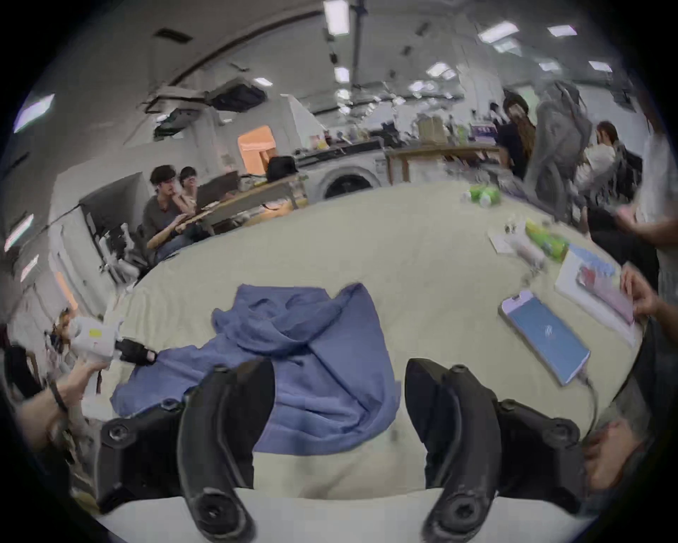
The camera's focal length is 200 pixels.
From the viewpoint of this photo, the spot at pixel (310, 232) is 64.2 centimeters away.
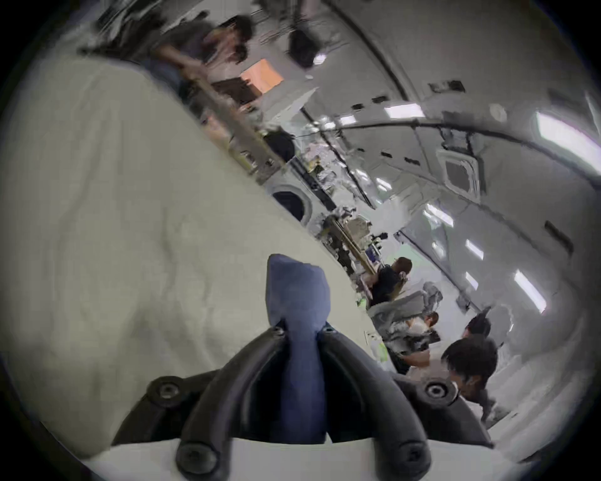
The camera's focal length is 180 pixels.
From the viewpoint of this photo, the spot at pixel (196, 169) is 42.7 centimeters away.
